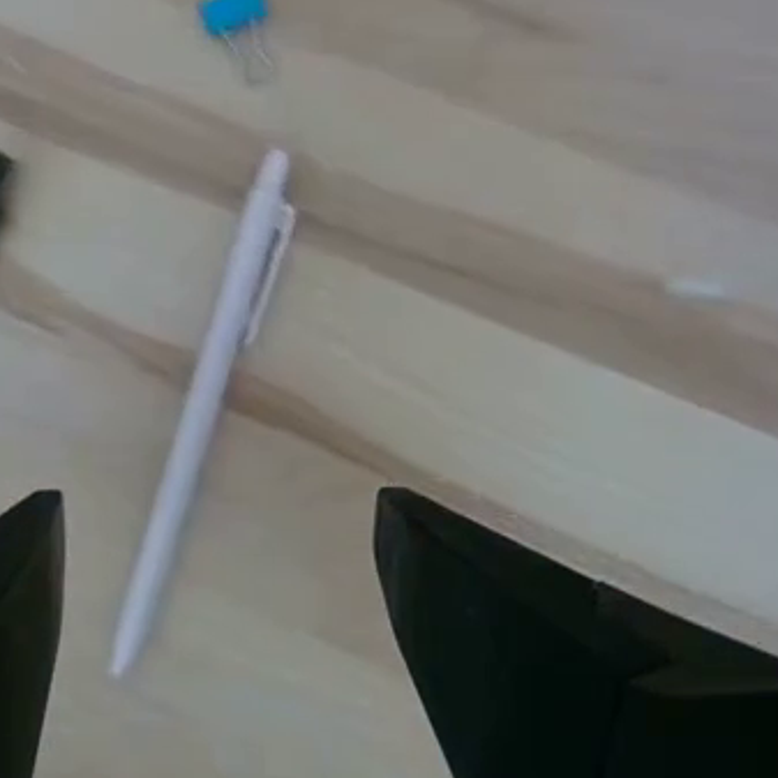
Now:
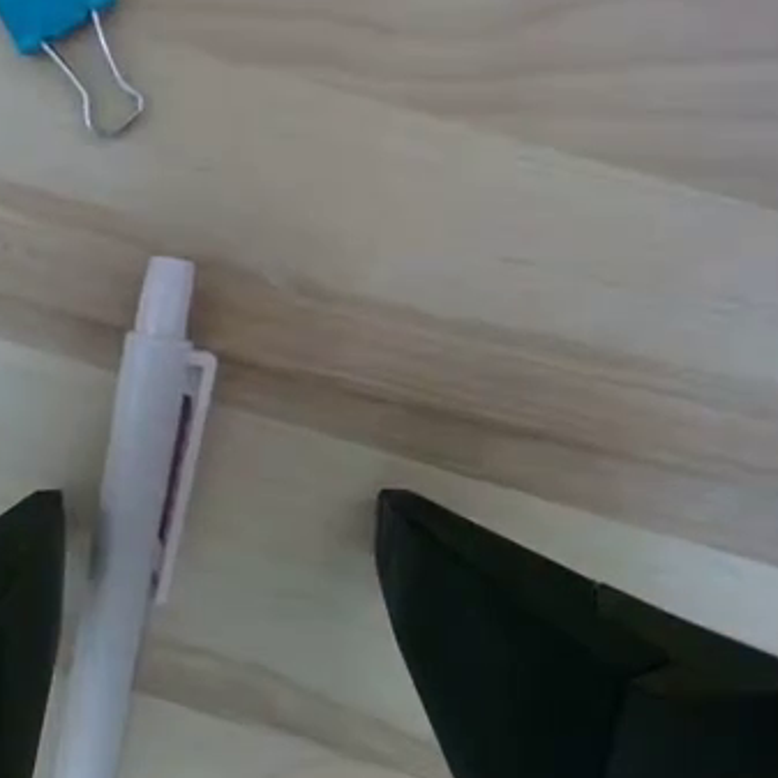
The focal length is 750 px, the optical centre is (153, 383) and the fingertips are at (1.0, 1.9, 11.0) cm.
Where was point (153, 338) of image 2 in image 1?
[263, 192]
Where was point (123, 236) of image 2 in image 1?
[253, 140]
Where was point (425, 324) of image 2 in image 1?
[417, 208]
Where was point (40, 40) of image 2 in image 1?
[221, 29]
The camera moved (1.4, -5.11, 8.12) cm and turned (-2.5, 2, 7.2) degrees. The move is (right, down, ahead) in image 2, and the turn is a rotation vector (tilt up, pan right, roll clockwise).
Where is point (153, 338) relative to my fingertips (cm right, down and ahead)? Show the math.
Same point in image 1: (263, 192)
Lens distortion: small
With the camera's turn undone = (263, 192) rotated by (2.5, -2, -7.2) degrees = (211, 147)
Parallax in y = 147 − 338 = -191 px
Pixels from centre = 147 − 383 = -236 px
Depth = (focal length × move down − pixels from centre × move ahead) ÷ parallax = (750 × (-5.11) − (-236) × 8.12) ÷ (-191) = (-3832.5 − (-1916.32)) ÷ (-191) = -1916.18 ÷ (-191) = 10.0 cm
Right of the camera = (x − centre x) × depth ÷ focal length = (153 − 153) × 10.0 ÷ 750 = 0.0 cm
Down from the camera = (y − centre y) × depth ÷ focal length = (338 − 383) × 10.0 ÷ 750 = -0.6 cm
From the fingertips = (right, down, depth) − fingertips = (0.0, -0.6, 10.0) − (1.0, 1.9, 11.0) = (-1.0, -2.5, -1.0) cm
Is that point where the fingertips would close? no
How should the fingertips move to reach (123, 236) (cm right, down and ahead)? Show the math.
Same point in image 1: (253, 140)
Lens distortion: small
With the camera's turn undone = (253, 140) rotated by (2.5, -2, -7.2) degrees = (194, 95)
Parallax in y = 95 − 236 = -141 px
Pixels from centre = 95 − 383 = -288 px
Depth = (focal length × move down − pixels from centre × move ahead) ÷ parallax = (750 × (-5.11) − (-288) × 8.12) ÷ (-141) = (-3832.5 − (-2338.56)) ÷ (-141) = -1493.94 ÷ (-141) = 10.6 cm
Right of the camera = (x − centre x) × depth ÷ focal length = (123 − 153) × 10.6 ÷ 750 = -0.4 cm
Down from the camera = (y − centre y) × depth ÷ focal length = (236 − 383) × 10.6 ÷ 750 = -2.1 cm
From the fingertips = (right, down, depth) − fingertips = (-0.4, -2.1, 10.6) − (1.0, 1.9, 11.0) = (-1.4, -4.0, -0.4) cm
Is that point where the fingertips would close? no
